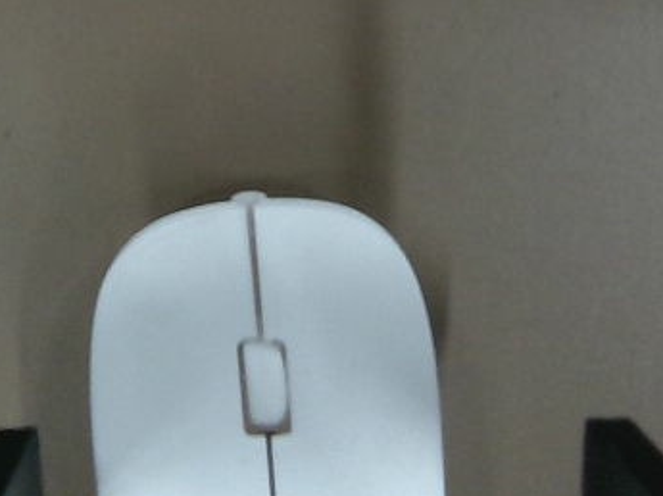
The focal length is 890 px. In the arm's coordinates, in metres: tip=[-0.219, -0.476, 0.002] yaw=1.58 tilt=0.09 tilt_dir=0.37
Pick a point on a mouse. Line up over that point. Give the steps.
Mouse: pixel (268, 400)
Spot straight below the gripper: (306, 442)
Gap right in the picture ≈ -0.007 m
Gap up in the picture ≈ 0.016 m
Picture right, in the arm's axes = (cos(yaw), sin(yaw)) = (cos(1.58), sin(1.58)) = (-0.009, 1.000)
Picture up, in the arm's axes = (-sin(yaw), cos(yaw)) = (-1.000, -0.009)
Move = gap right * picture right + gap up * picture up = -0.007 * (-0.009, 1.000) + 0.016 * (-1.000, -0.009) = (-0.016, -0.007) m
New position = tip + move = (-0.219, -0.476) + (-0.016, -0.007) = (-0.235, -0.483) m
Distance to move = sqrt((-0.016)^2 + (-0.007)^2) = 0.017 m
Already lined up (within 0.02 m)? 0.017 < 0.02, so yes
